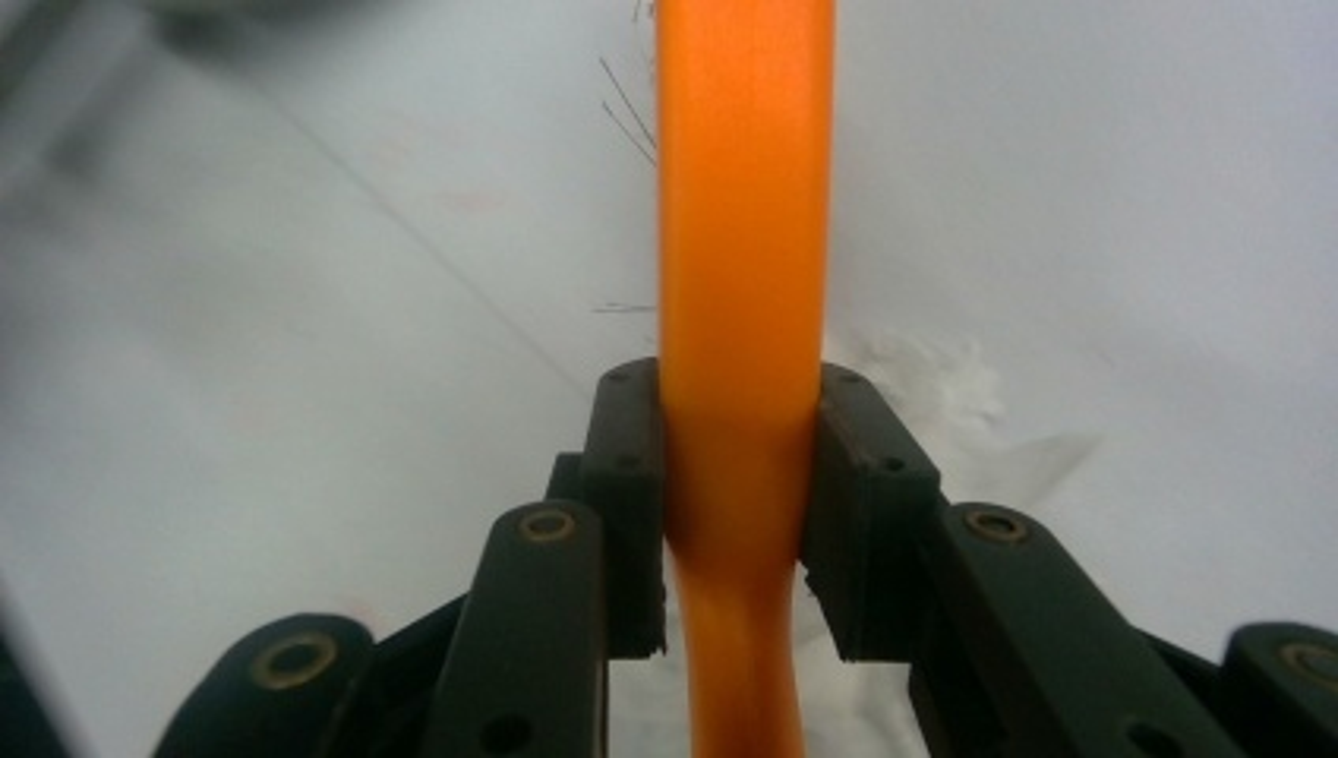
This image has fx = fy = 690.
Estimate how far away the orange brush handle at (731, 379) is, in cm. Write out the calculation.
Actual size ≈ 2.1 cm
Edges: (661, 379), (818, 379)
Size in the image = 818 − 661 = 157 px
Depth = focal length × actual size / size in the image = 690 × 2.1 / 157 = 9.2 cm
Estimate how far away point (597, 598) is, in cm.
6.2
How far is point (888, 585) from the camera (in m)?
0.08
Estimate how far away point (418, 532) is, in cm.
19.5
